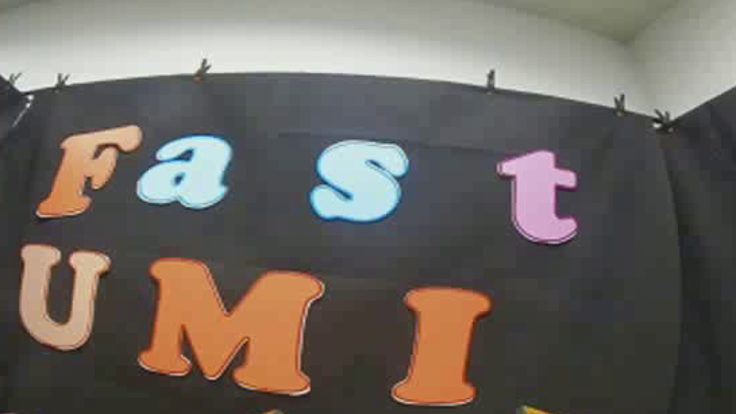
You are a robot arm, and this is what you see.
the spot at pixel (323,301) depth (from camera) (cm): 77.8
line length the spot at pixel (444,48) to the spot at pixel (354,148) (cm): 100.5
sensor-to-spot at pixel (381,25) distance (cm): 165.9
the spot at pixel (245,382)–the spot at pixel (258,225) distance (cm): 34.0
